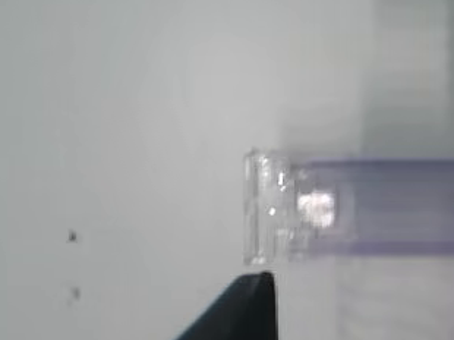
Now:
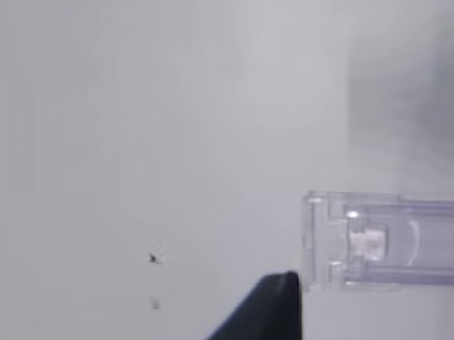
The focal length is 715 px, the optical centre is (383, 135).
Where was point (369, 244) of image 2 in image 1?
[319, 208]
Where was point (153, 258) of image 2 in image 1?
[71, 235]
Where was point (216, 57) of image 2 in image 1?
[139, 6]
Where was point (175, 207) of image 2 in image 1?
[96, 178]
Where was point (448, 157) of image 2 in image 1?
[401, 110]
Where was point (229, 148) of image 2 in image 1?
[157, 108]
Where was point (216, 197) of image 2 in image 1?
[143, 164]
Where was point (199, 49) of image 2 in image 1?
out of view
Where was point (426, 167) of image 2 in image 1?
[377, 122]
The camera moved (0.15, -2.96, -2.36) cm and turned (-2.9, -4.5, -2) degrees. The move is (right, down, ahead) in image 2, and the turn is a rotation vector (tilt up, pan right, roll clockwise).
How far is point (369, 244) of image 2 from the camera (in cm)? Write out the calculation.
Match in image 1: (319, 208)
Lens distortion: small
With the camera's turn undone = (319, 208) rotated by (2.9, 4.5, 2) degrees = (374, 170)
Parallax in y = 170 - 244 = -74 px
Pixels from centre = 170 - 135 = 35 px
Depth = (focal length * move down - pixels from centre * move ahead) / parallax = (715 * (-2.96) - 35 * (-2.36)) / (-74) = (-2116.4 - (-82.6)) / (-74) = -2033.8 / (-74) = 27.5 cm
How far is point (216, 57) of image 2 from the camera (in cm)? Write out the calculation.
Match in image 1: (139, 6)
Lens distortion: small
With the camera's turn undone = (139, 6) rotated by (2.9, 4.5, 2) degrees = (203, -36)
Parallax in y = -36 - 57 = -93 px
Pixels from centre = -36 - 135 = -171 px
Depth = (focal length * move down - pixels from centre * move ahead) / parallax = (715 * (-2.96) - (-171) * (-2.36)) / (-93) = (-2116.4 - 403.56) / (-93) = -2519.96 / (-93) = 27.1 cm
